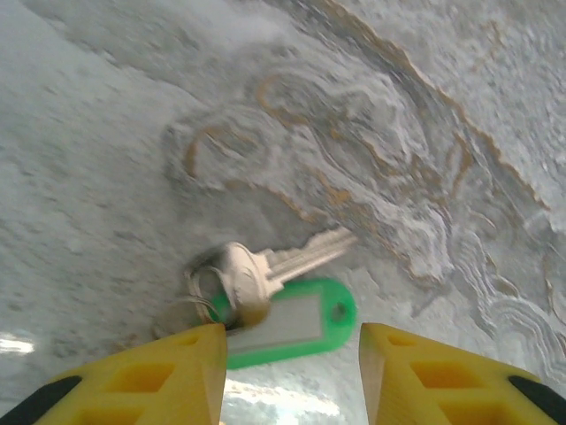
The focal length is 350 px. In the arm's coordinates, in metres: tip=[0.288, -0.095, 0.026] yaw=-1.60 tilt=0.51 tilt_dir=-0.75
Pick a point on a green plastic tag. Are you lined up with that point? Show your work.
Green plastic tag: pixel (296, 320)
Spot straight below the gripper: (280, 329)
Offset right in the image: about 0.005 m
Offset up in the image: about 0.002 m
Image right, in the arm's axes = (cos(yaw), sin(yaw)) = (cos(-1.60), sin(-1.60)) = (-0.029, -1.000)
Image up, in the arm's axes = (-sin(yaw), cos(yaw)) = (1.000, -0.029)
Move = offset right * image right + offset up * image up = 0.005 * (-0.029, -1.000) + 0.002 * (1.000, -0.029) = (0.002, -0.005) m
Goal = tip + move = (0.288, -0.095) + (0.002, -0.005) = (0.290, -0.100) m
Length of the move = sqrt(0.002^2 + (-0.005)^2) = 0.005 m
Lined up (within 0.02 m)? 0.005 < 0.02, so yes
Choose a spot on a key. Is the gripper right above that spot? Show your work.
Key: pixel (285, 261)
Spot straight below the gripper: (280, 329)
Offset right in the image: about 0.002 m
Offset up in the image: about 0.020 m
Image right, in the arm's axes = (cos(yaw), sin(yaw)) = (cos(-1.60), sin(-1.60)) = (-0.029, -1.000)
Image up, in the arm's axes = (-sin(yaw), cos(yaw)) = (1.000, -0.029)
Move = offset right * image right + offset up * image up = 0.002 * (-0.029, -1.000) + 0.020 * (1.000, -0.029) = (0.020, -0.003) m
Goal = tip + move = (0.288, -0.095) + (0.020, -0.003) = (0.308, -0.098) m
Length of the move = sqrt(0.020^2 + (-0.003)^2) = 0.02022 m
Lined up (within 0.02 m)? 0.02022 >= 0.02, so no
